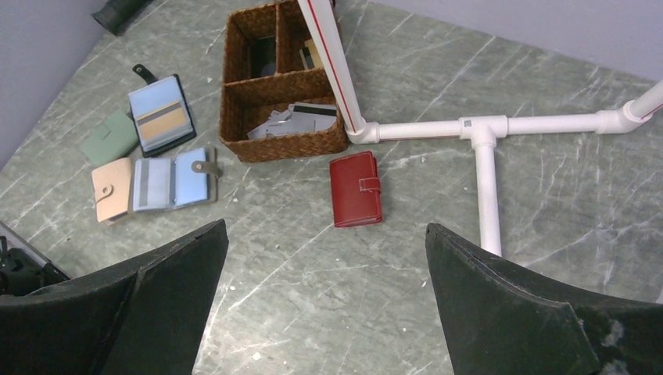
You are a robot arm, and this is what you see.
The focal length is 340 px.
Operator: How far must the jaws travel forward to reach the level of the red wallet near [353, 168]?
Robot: Around 0.273 m to go.
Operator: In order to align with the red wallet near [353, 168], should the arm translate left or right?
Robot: Looks like right.
